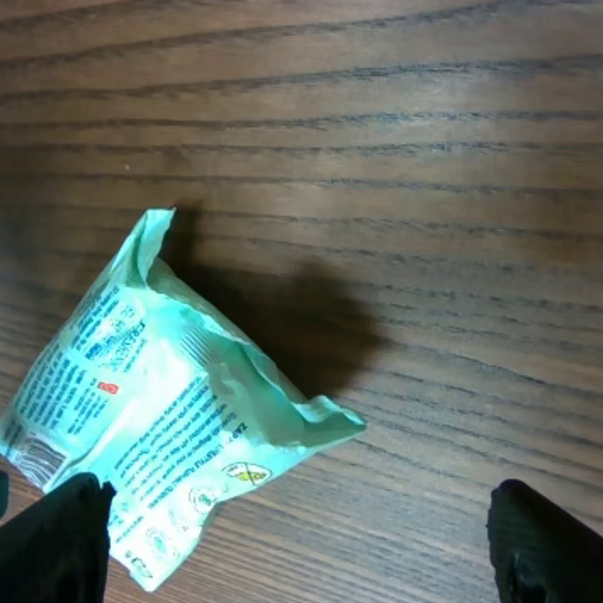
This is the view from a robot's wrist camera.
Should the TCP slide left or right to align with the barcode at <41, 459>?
left

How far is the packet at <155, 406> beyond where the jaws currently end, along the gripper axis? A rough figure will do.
5 cm

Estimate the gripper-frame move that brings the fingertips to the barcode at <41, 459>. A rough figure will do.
left by 9 cm; down by 5 cm; forward by 7 cm

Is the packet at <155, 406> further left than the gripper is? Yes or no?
yes

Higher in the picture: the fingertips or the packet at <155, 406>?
the packet at <155, 406>

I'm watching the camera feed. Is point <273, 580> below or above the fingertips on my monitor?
below

